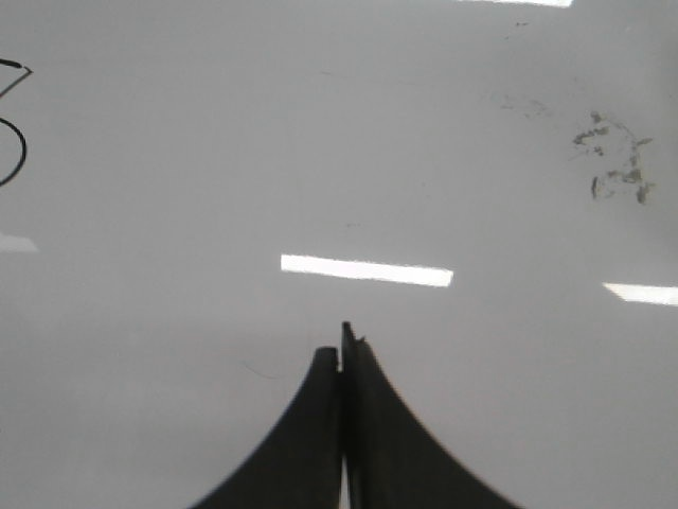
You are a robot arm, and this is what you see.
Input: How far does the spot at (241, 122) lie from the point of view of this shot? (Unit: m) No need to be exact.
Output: 0.34
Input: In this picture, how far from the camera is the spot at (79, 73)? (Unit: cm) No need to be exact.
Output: 34
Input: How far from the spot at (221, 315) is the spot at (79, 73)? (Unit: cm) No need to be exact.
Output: 18
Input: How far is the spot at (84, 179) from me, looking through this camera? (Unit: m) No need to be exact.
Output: 0.33
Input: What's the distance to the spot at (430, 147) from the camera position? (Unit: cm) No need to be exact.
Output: 34
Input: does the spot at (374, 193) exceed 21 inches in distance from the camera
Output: no
